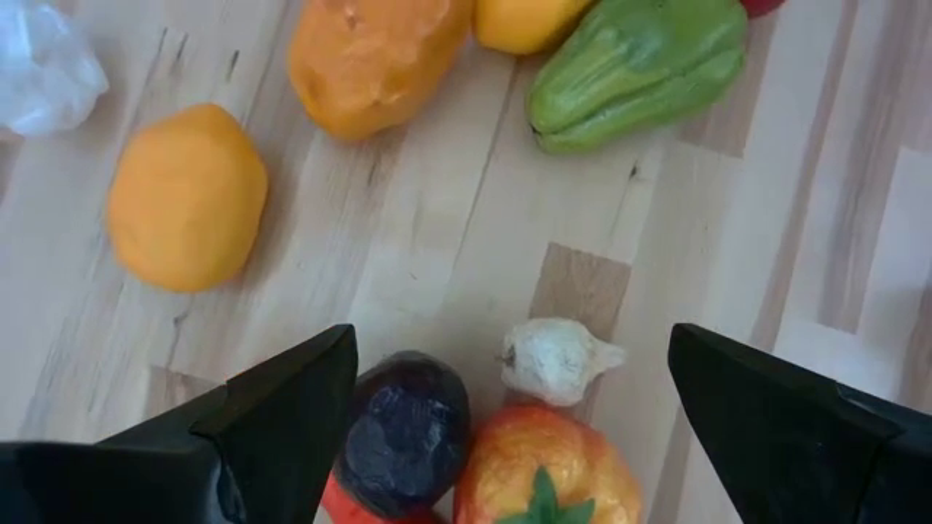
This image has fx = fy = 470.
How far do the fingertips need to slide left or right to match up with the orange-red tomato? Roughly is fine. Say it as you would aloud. two centimetres right
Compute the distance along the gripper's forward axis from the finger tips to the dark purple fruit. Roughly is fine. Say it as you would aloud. five centimetres
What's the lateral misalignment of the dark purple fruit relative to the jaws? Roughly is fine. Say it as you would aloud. four centimetres left
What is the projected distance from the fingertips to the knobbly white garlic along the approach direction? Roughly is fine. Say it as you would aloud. eight centimetres
